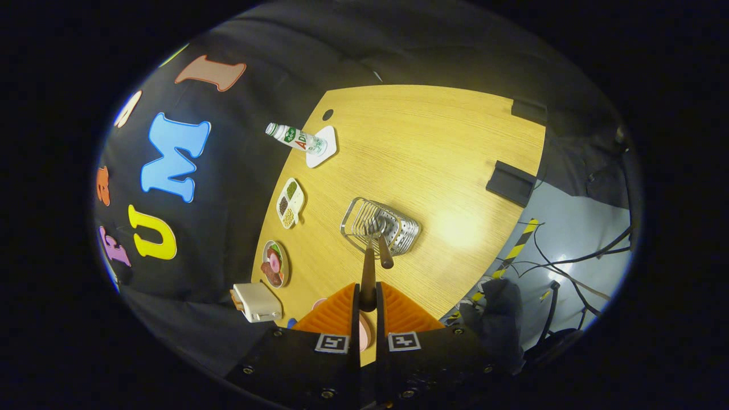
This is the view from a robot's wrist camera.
Which is at less depth: the wooden table at [433, 148] or the bottle at [296, 138]?
wooden table
Could you work out the distance between the surface at [468, 169] and the wooden table at [433, 148]? Answer in mm. Number only.
90
Please report the distance between the lens and the small divided dish at [290, 203]. Answer in mm. Number only.
618
What's the z-distance of the white toaster at [257, 302] from the camera? Answer in mm. Number only.
546
Find which of the surface at [246, 305] and the surface at [215, 248] lies farther from the camera.
surface at [215, 248]
Estimate depth: the surface at [342, 110]. Answer in mm. Number only.
562
Estimate depth: the surface at [468, 169]. Answer in mm. Number only.
272
